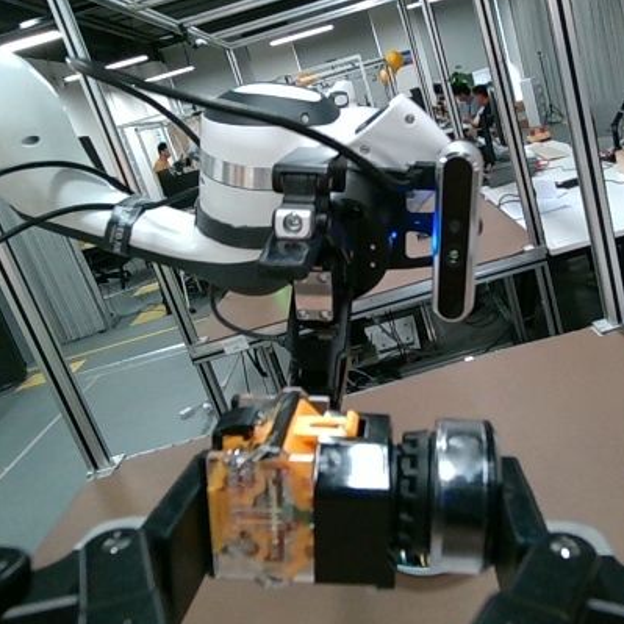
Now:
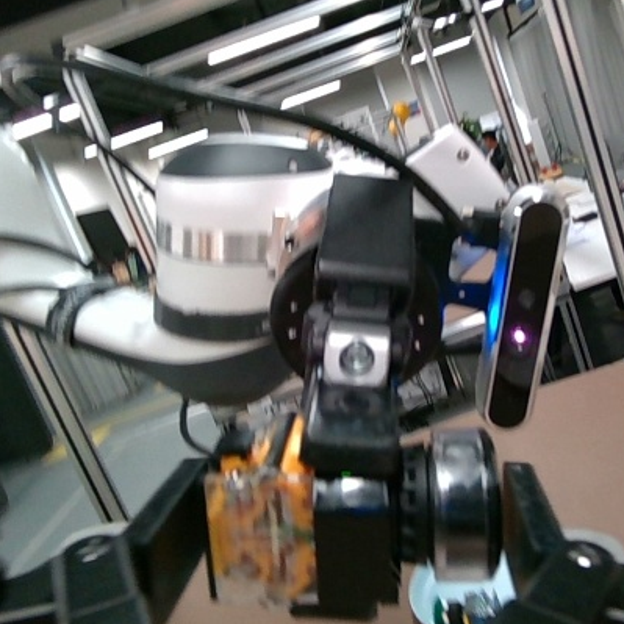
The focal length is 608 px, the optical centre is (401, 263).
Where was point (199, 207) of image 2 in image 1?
moved
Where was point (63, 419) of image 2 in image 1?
[42, 348]
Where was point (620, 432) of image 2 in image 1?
[579, 394]
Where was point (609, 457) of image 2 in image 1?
[567, 417]
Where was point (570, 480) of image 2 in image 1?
[528, 436]
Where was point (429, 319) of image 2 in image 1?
moved
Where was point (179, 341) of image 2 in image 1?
moved
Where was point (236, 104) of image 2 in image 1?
moved
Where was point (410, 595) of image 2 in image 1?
hidden
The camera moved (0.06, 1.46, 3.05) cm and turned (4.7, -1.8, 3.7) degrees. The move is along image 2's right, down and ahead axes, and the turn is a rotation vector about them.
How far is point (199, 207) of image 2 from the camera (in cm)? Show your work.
Match in image 1: it moved, so can't triangulate
Depth ≈ 28.6 cm
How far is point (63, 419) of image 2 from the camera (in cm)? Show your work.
Match in image 1: (42, 348)
Lens distortion: small
With the camera's turn undone = (42, 348) rotated by (-4.7, 1.8, -3.7) degrees = (69, 420)
Shift in x = 69 - 63 = 6 px, too small to triangulate
Depth ≈ 123.5 cm
